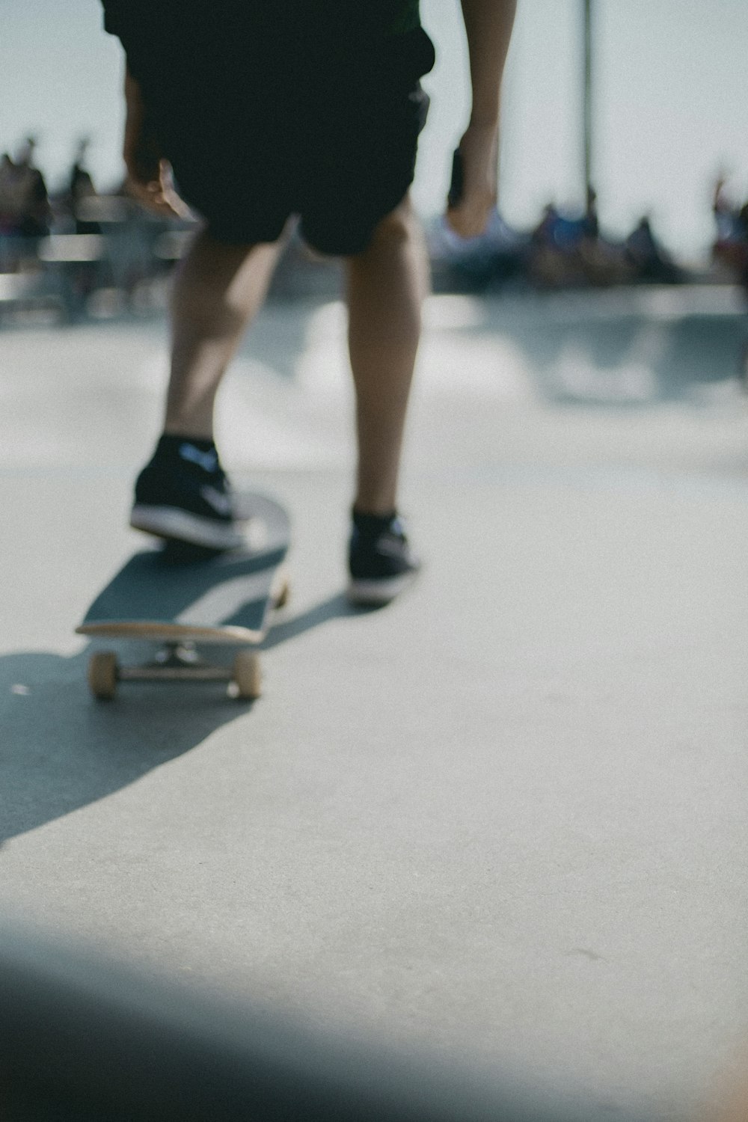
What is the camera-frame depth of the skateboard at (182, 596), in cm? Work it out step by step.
Edge pixels: (93, 601), (287, 601)
Physical size across the line of sight: about 26.0 cm
Apparent size = 287 - 93 = 194 px
Focal length: about 1080 px
Depth = focal length * physical size / apparent size = 1080 * 26.0 / 194 = 144.7 cm
